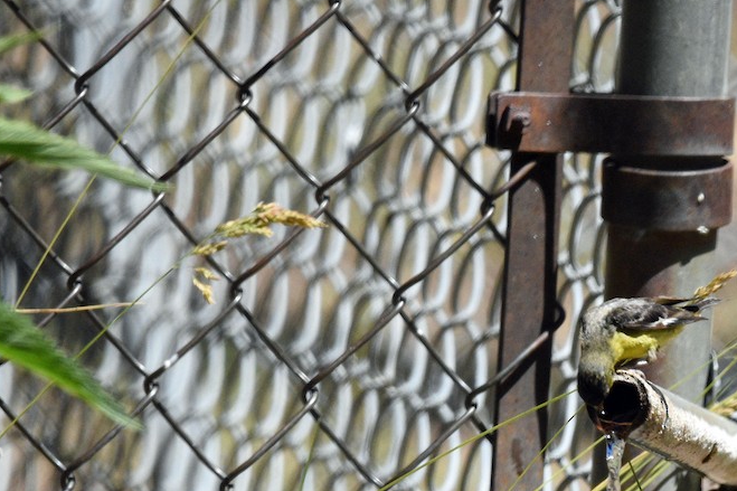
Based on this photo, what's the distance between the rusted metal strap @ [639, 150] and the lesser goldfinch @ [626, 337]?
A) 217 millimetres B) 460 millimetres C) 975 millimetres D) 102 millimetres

A

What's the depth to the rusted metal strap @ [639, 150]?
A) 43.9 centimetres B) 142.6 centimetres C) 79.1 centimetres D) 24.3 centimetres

B

